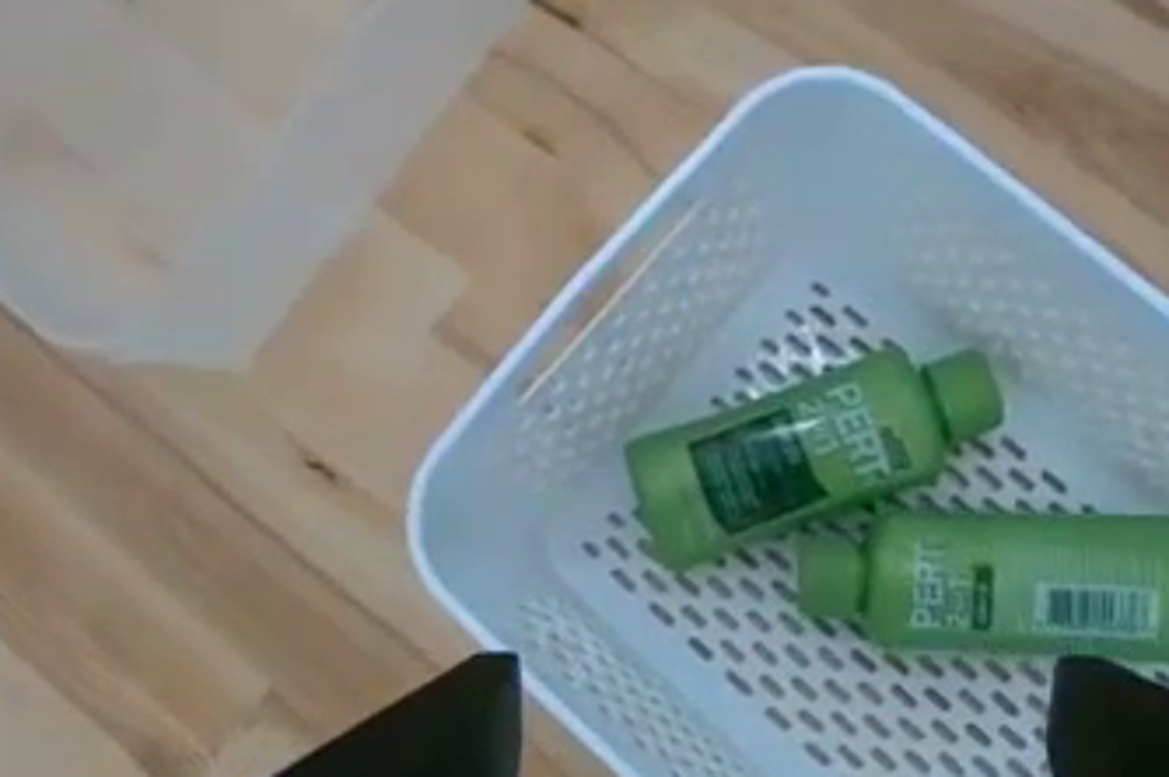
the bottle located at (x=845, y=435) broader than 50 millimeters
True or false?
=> false
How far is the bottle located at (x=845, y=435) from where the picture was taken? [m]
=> Somewhere near 0.29 meters.
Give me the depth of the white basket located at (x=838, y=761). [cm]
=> Its depth is about 31 centimeters.
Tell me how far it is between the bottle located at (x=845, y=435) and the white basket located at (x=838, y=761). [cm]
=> I'd say 9 centimeters.
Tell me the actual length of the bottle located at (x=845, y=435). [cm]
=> It's about 10 centimeters long.
